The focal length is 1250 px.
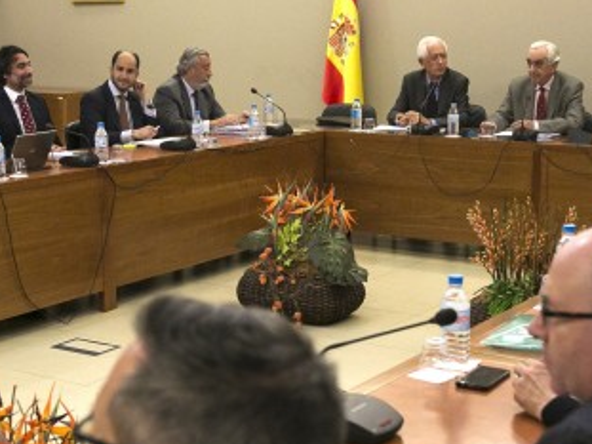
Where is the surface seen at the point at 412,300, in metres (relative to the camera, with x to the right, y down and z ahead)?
(0.61, 0.41, 6.52)

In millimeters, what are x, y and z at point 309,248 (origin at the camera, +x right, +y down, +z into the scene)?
(62, 125, 5825)

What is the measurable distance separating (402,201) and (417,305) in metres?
1.33

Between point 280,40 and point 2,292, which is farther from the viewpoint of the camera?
point 280,40

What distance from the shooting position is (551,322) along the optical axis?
5.79 feet

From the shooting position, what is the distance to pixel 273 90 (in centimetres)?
997

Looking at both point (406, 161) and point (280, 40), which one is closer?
point (406, 161)

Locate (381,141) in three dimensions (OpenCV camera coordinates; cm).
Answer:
(52, -49, 764)

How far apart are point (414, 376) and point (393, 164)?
486cm

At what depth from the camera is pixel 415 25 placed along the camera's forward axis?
30.3 feet

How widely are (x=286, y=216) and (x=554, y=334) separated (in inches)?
161

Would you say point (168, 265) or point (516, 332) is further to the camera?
point (168, 265)

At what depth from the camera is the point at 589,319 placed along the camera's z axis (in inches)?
67.7

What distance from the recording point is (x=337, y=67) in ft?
30.6

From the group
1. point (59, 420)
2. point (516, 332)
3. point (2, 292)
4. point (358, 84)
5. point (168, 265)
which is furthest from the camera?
point (358, 84)

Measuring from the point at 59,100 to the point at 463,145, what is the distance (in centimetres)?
436

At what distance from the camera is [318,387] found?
3.72 ft

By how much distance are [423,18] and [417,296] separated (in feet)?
10.5

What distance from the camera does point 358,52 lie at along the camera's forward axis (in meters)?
9.40

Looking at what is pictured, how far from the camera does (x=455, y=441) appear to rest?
2.37 metres

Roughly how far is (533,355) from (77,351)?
9.82ft

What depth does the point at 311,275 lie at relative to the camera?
230 inches

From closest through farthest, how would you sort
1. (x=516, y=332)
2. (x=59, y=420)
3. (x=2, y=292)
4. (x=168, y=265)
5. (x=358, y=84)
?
(x=59, y=420)
(x=516, y=332)
(x=2, y=292)
(x=168, y=265)
(x=358, y=84)
